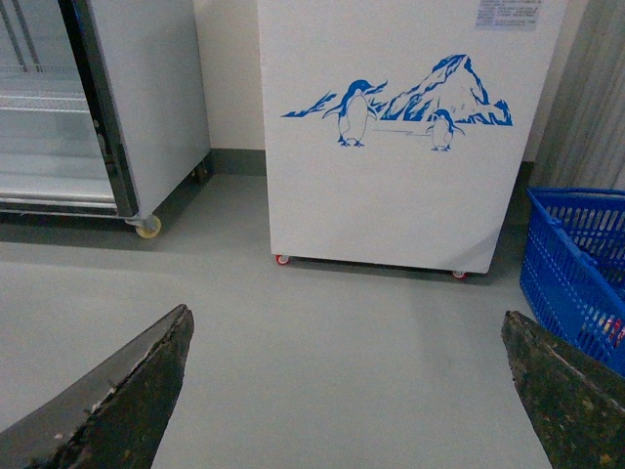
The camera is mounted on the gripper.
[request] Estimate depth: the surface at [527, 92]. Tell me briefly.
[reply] The z-distance from the camera to the surface at [527, 92] is 673 millimeters.
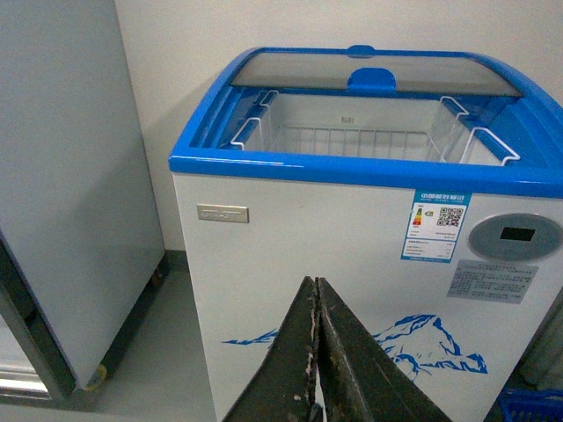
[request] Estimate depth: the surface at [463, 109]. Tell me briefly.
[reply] The z-distance from the camera to the surface at [463, 109] is 709 millimeters.
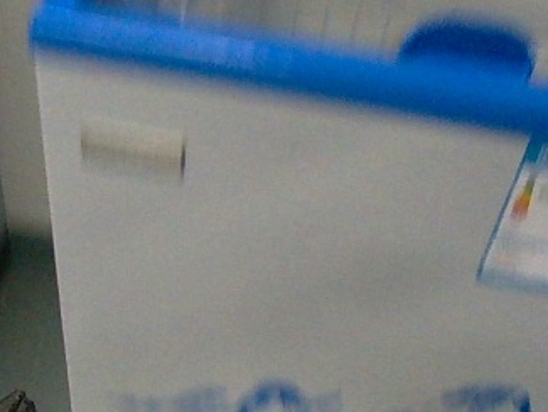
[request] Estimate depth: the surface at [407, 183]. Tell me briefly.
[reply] The z-distance from the camera to the surface at [407, 183] is 401 millimeters.
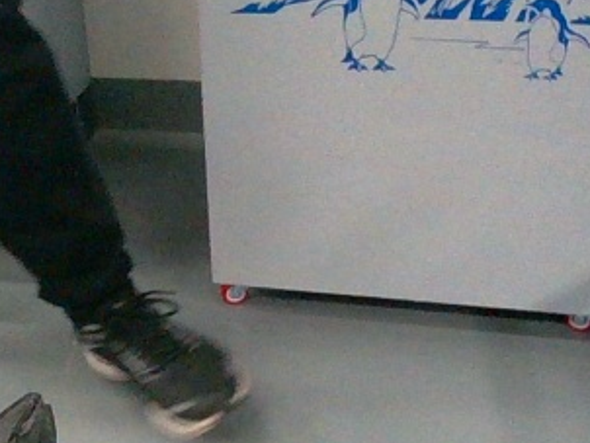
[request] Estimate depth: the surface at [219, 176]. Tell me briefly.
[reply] The z-distance from the camera to the surface at [219, 176] is 926 millimeters.
